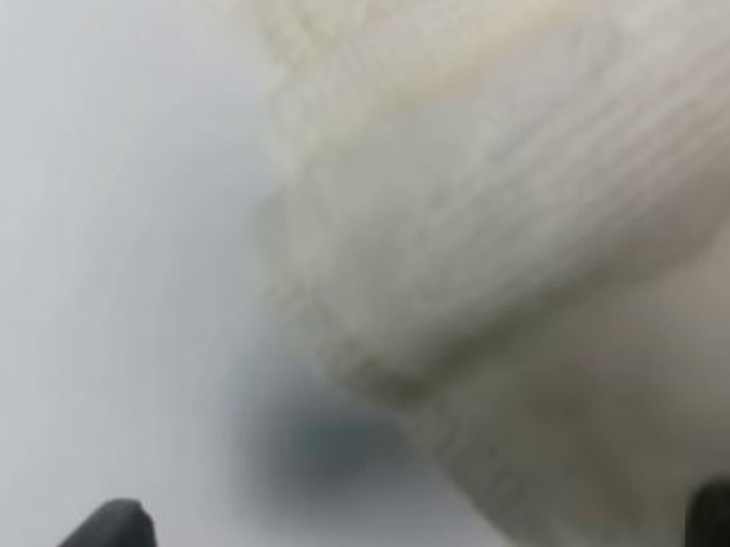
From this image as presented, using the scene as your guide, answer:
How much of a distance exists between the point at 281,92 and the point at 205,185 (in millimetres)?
14

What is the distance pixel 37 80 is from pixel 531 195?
54 mm

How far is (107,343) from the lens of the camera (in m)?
0.121

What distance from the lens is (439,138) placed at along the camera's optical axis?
4.02 inches

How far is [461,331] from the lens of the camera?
0.359ft

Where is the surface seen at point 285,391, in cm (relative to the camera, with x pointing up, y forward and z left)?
(-1.4, 12.1, 1.0)

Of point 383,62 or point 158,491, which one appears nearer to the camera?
point 383,62

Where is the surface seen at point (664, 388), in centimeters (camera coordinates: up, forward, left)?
(-1.2, 10.9, -3.2)

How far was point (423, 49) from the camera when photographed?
0.335ft

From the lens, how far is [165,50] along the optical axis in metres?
0.106

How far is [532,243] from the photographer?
0.335ft

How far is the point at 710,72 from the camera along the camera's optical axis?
0.095 metres

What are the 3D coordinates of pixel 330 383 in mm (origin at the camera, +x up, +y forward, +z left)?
(-13, 119, 4)

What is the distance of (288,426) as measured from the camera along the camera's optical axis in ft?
0.403

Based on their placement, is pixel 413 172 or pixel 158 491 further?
pixel 158 491

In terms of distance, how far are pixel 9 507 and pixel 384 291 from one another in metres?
0.061

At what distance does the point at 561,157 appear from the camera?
0.323 ft

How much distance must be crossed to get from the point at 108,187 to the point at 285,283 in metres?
0.022

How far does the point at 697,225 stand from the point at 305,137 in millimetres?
41
